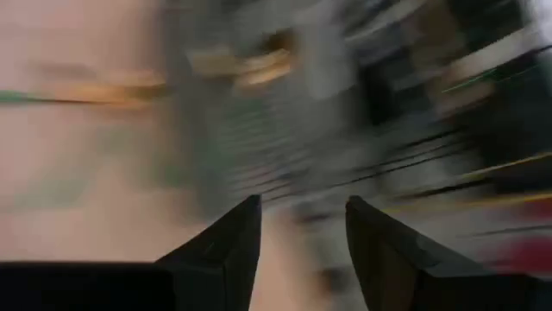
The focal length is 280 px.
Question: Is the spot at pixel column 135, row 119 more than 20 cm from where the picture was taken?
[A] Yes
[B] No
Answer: [A]

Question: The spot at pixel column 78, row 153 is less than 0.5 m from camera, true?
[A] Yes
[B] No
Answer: [A]

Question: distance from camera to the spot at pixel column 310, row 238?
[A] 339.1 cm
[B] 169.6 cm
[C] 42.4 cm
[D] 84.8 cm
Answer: [C]

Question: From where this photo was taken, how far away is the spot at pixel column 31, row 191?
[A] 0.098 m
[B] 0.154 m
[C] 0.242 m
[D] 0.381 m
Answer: [C]

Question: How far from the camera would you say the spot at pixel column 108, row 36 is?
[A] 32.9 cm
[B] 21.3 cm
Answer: [A]

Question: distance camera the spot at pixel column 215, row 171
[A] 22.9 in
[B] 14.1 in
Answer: [B]

